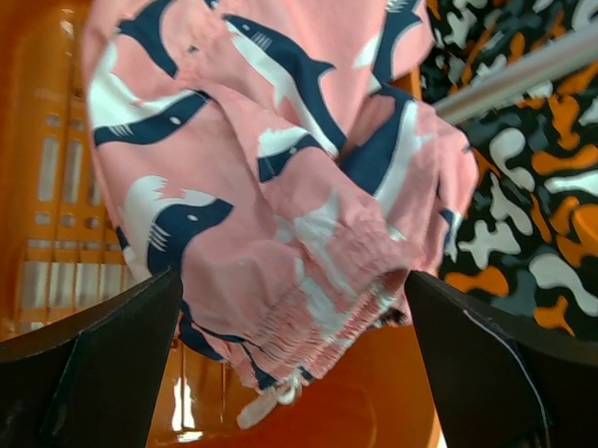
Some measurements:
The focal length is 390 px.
larger camera distance point (x=36, y=362) or point (x=594, y=95) ... point (x=594, y=95)
distance point (x=315, y=303) to point (x=221, y=188) ... 7 cm
point (x=248, y=336) depth ... 17 cm
estimated 3D distance, point (x=162, y=170) to point (x=248, y=336) ... 9 cm
point-to-point distance point (x=594, y=95)–point (x=582, y=183) ... 7 cm
